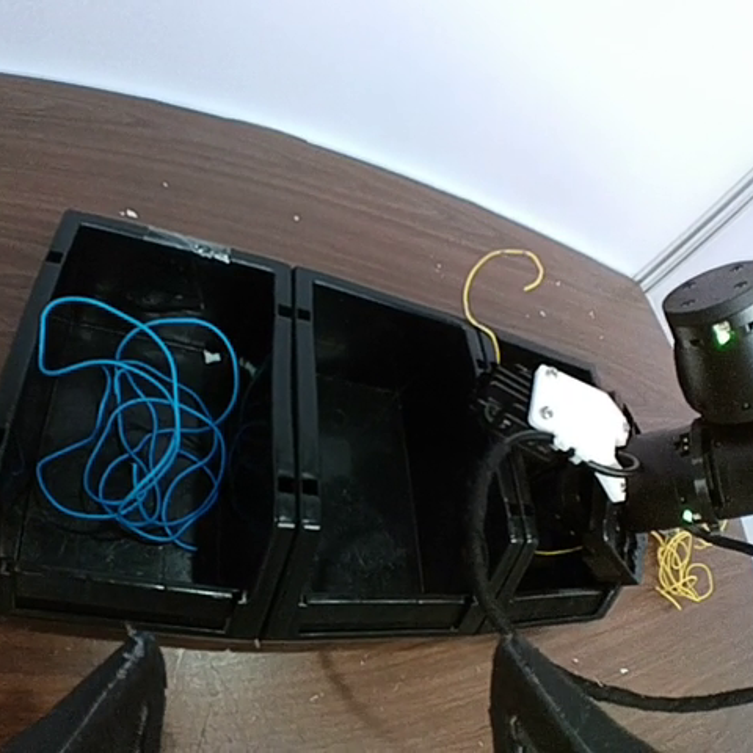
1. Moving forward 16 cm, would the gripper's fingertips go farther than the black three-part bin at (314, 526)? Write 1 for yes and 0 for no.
1
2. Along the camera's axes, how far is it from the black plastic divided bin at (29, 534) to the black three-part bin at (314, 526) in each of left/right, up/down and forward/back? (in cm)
13.6 cm to the right, then 1.5 cm up, then 1.6 cm back
